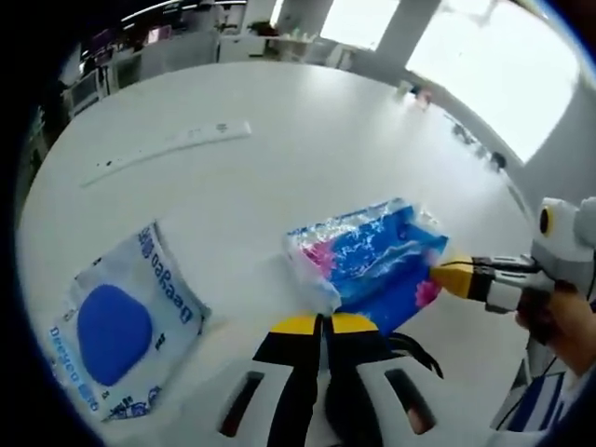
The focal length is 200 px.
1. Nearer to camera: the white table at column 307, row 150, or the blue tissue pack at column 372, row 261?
The blue tissue pack
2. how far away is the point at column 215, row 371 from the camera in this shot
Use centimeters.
10 centimeters
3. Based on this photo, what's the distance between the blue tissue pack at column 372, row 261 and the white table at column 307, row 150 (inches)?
7 inches
